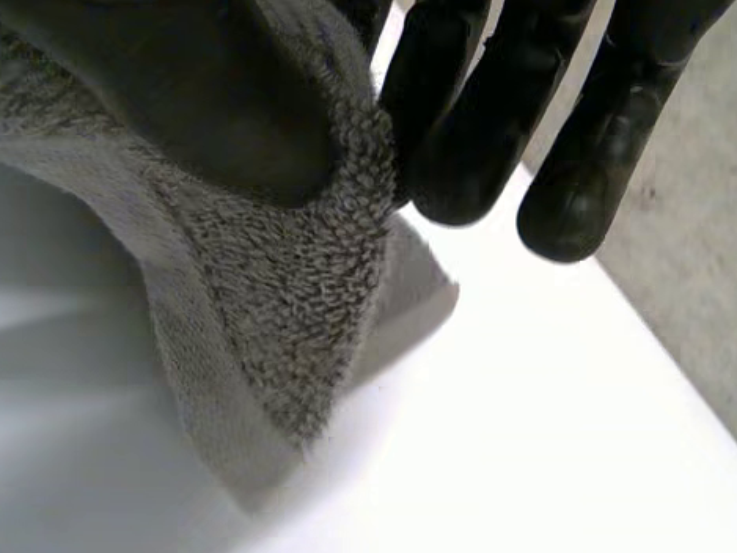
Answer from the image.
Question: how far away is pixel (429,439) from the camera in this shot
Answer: about 28.1 centimeters

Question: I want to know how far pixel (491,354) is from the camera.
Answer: about 36.0 centimeters

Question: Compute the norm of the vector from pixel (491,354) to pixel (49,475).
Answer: about 24.8 centimeters

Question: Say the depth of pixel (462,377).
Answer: about 32.7 centimeters

